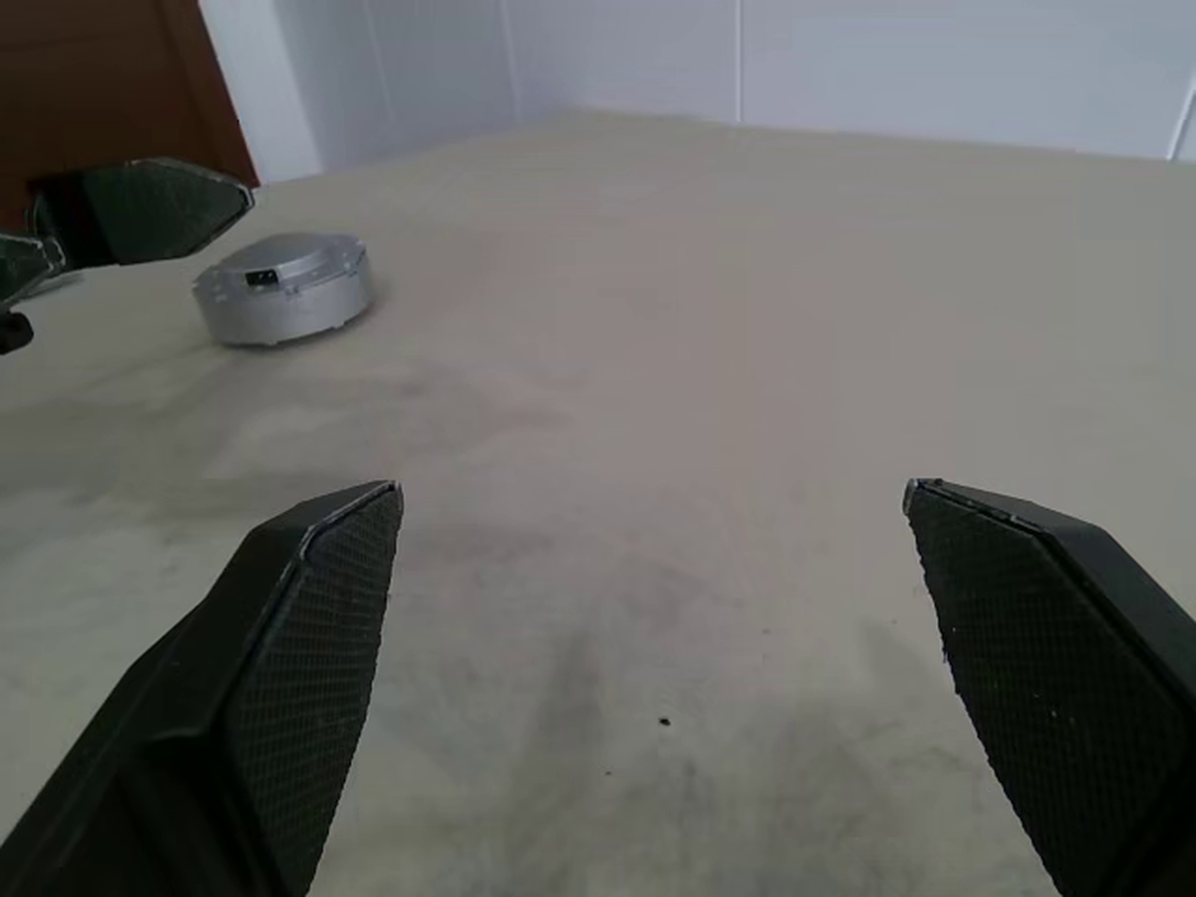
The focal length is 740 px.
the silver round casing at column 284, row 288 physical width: 9.0 centimetres
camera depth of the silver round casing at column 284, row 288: 37.9 centimetres
